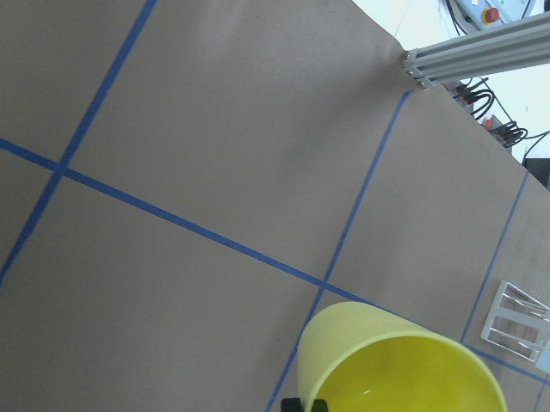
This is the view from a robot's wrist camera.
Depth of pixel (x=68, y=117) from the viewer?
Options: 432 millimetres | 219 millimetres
432 millimetres
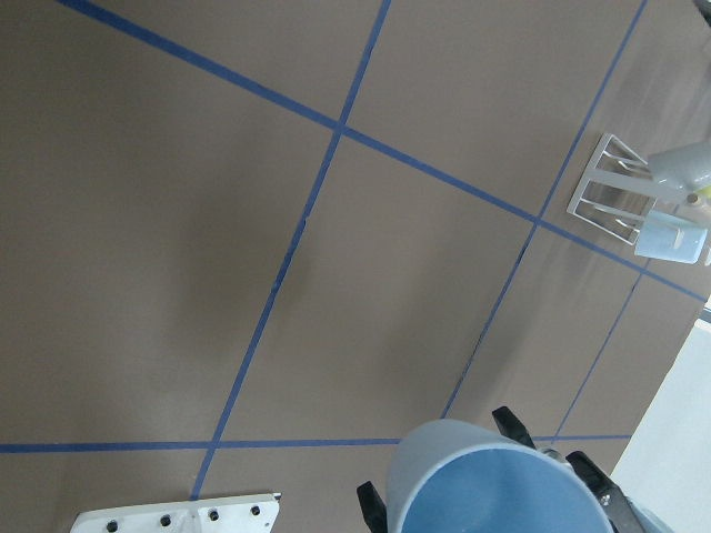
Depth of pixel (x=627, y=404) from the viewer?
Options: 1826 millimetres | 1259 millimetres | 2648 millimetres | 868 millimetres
1259 millimetres
